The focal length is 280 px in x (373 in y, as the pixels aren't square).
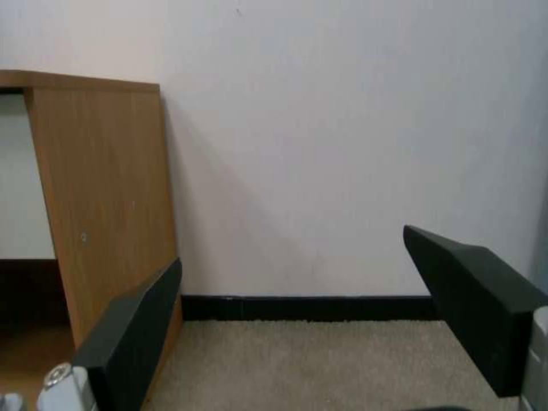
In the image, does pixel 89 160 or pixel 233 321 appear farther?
pixel 233 321

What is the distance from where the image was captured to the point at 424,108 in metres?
0.56

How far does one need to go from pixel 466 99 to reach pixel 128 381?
670 millimetres

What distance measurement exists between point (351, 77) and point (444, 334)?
18.95 inches

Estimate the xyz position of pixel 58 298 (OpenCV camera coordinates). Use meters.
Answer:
(-0.511, 0.162, 0.653)

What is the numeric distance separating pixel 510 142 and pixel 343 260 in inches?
15.25

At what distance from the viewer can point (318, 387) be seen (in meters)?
0.55

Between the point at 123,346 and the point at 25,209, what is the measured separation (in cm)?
33.8

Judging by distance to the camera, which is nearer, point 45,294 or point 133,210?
point 133,210

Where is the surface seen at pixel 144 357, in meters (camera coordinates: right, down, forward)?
(-0.047, 0.041, 0.101)

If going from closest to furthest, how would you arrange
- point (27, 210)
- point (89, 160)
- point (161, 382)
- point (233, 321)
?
1. point (27, 210)
2. point (89, 160)
3. point (161, 382)
4. point (233, 321)

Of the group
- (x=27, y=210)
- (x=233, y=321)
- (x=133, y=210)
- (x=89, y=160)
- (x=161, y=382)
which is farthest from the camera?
(x=233, y=321)

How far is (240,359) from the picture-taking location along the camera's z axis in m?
0.61

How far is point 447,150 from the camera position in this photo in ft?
1.90

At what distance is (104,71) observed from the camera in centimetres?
59.5

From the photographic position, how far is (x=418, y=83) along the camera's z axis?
55.5 centimetres

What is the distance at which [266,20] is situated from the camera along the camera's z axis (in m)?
0.55

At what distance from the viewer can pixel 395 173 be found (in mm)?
598

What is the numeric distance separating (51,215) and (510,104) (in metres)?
0.79

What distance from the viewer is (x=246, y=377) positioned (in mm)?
572

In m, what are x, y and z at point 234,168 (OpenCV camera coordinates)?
(-0.087, -0.065, 0.622)

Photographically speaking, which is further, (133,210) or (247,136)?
(247,136)

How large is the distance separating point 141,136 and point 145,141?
0.02 meters
